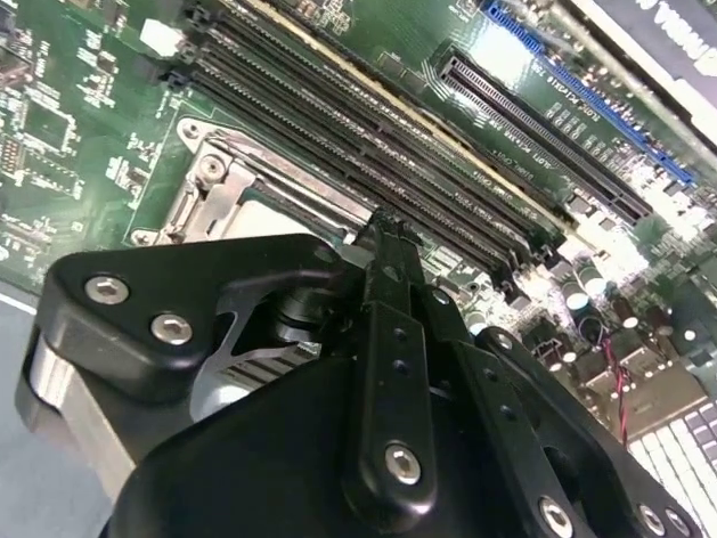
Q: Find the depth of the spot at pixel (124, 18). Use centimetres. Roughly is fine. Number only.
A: 14
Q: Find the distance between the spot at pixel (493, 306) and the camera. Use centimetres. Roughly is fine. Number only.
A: 20
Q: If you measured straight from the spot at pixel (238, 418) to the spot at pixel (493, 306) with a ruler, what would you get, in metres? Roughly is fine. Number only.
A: 0.15
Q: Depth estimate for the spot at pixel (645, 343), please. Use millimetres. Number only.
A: 187
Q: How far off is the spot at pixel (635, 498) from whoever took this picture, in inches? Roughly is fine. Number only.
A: 3
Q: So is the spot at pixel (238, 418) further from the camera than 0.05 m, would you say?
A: Yes.
